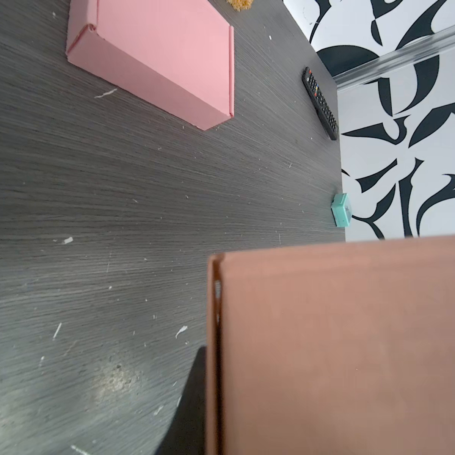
Q1. I need to point straight at the pink box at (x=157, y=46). How much left/right, how much up/down in metres?
A1. Left 0.05 meters, up 0.11 meters.

Q2. With 0.09 meters more along my pointing direction, would I still be short of the pink box? (yes/no)
A2. Yes.

